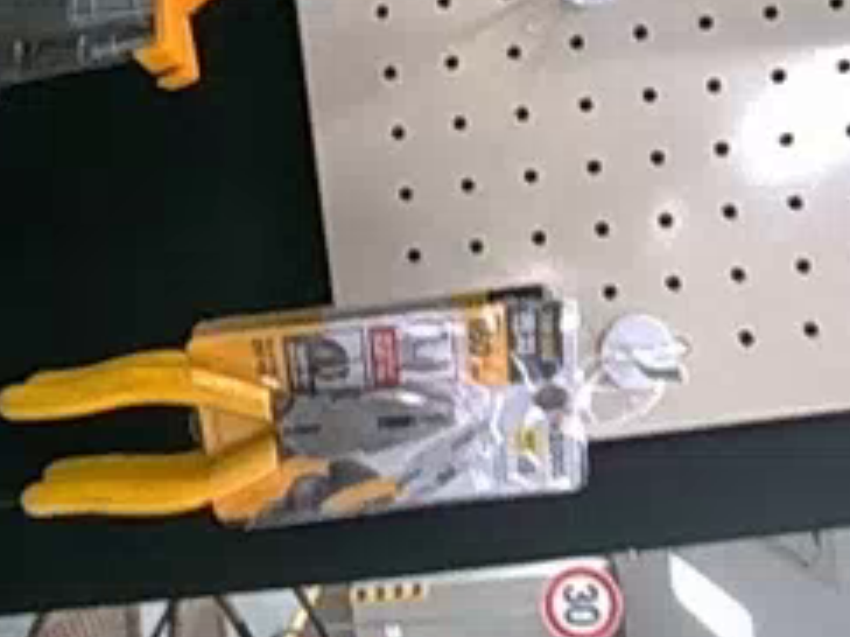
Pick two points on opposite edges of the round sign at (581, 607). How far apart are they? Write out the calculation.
True size ~ 21.2 cm
Edge pixels: (543, 607), (620, 607)
Size in the image = 620 - 543 = 77 px
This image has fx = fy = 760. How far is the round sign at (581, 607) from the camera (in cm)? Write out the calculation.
Distance from the camera = focal length * true size / size in the image = 760 * 21.2 / 77 = 209.2 cm
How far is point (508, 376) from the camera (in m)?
0.264
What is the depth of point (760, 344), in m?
0.345
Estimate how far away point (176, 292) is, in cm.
42.3
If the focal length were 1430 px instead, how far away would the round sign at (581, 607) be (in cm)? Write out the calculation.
Distance from the camera = focal length * true size / size in the image = 1430 * 21.2 / 77 = 393.7 cm
